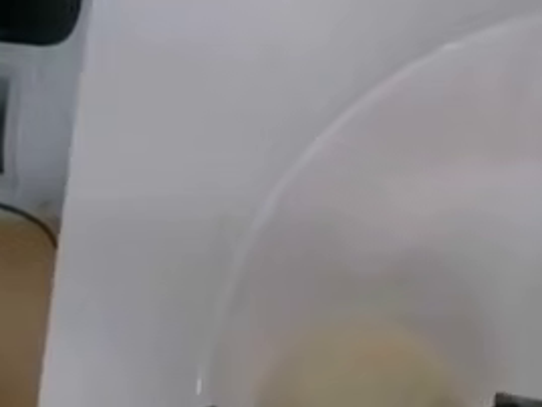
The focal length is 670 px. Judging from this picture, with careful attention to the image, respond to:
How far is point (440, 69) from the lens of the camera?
0.824 ft

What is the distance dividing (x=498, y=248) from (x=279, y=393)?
0.102 metres

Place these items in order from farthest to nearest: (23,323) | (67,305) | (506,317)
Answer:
(23,323) > (67,305) > (506,317)

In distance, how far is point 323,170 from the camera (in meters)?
0.257

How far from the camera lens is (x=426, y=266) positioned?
0.255 metres

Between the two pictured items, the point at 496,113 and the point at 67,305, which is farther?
the point at 67,305

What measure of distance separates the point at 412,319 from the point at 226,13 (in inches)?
5.81

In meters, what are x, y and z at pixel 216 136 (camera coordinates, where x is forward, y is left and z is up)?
(0.279, 0.022, 0.027)

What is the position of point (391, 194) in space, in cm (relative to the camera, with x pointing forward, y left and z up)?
(25.6, -4.7, 0.3)

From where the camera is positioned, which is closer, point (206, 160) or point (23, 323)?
point (206, 160)

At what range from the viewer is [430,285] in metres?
0.254

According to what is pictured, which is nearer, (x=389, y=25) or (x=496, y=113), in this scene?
(x=496, y=113)

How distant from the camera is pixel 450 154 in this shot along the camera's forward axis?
9.97 inches

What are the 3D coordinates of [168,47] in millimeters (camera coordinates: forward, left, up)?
(287, 42, 64)

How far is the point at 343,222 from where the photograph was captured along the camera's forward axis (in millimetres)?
257

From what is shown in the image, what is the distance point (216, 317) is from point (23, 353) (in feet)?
2.865

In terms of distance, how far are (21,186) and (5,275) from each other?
27.9cm

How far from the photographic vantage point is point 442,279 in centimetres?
25.4

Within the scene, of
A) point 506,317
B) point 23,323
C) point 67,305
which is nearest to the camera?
point 506,317

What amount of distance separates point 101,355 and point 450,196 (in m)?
0.153

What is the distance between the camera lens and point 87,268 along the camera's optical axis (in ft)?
0.908

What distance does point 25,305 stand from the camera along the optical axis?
3.421ft

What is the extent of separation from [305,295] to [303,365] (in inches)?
1.08
